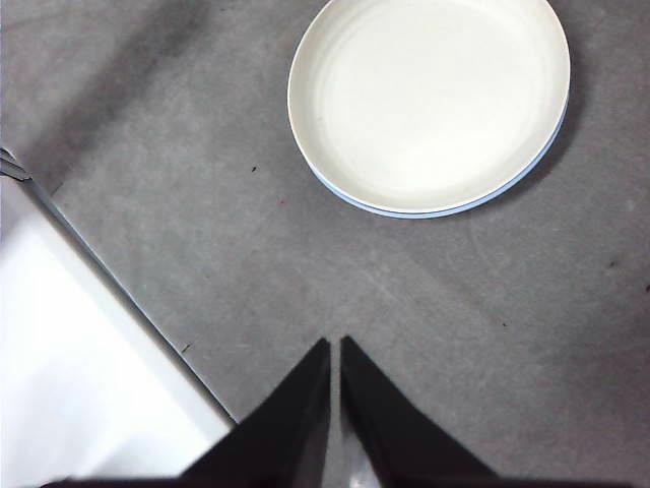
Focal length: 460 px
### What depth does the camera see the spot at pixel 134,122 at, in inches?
around 17.4in

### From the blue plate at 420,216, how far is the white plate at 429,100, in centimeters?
around 9.9cm

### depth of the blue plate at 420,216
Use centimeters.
around 32.1cm

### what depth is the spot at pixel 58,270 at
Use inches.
around 16.5in

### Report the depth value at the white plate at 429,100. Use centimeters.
around 35.7cm

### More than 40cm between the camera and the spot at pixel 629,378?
no

